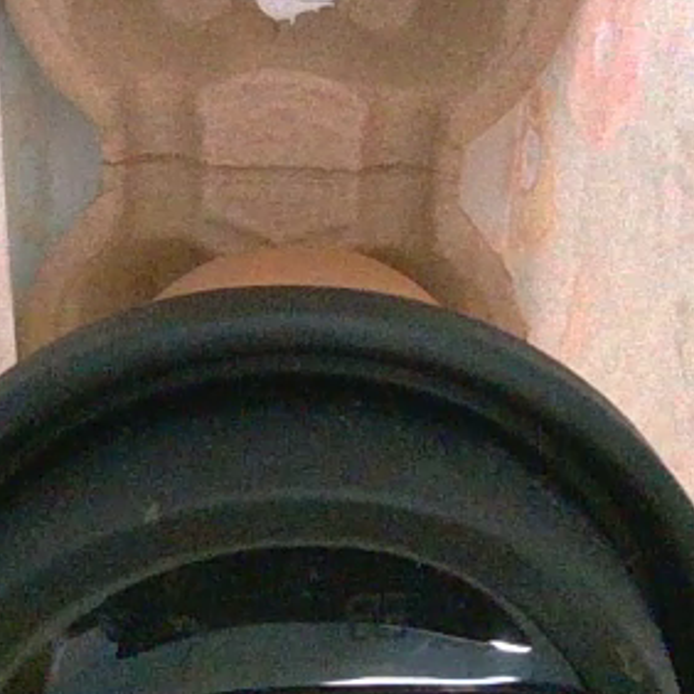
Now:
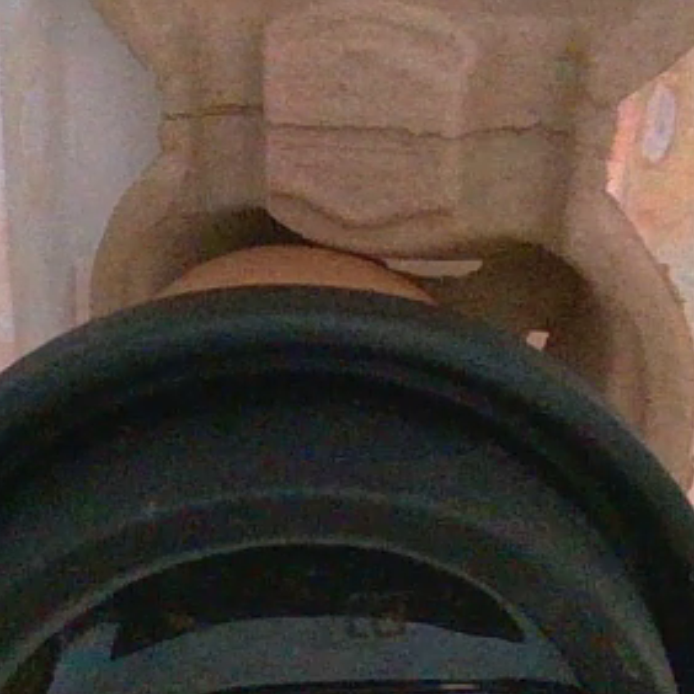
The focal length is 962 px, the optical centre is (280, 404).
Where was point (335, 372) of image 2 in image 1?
moved
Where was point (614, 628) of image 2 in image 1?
on the gripper
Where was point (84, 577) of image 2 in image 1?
on the gripper
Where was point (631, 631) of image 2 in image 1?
on the gripper
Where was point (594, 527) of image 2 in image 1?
on the gripper
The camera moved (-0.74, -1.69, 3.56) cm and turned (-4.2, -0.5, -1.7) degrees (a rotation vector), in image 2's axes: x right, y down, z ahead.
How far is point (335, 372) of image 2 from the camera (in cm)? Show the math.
Same point in image 1: it moved, so can't triangulate
Estimated depth ≈ 7.7 cm
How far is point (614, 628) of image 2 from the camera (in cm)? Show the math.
Same point in image 1: it moves with the camera, so can't triangulate
Estimated depth ≈ 7.0 cm
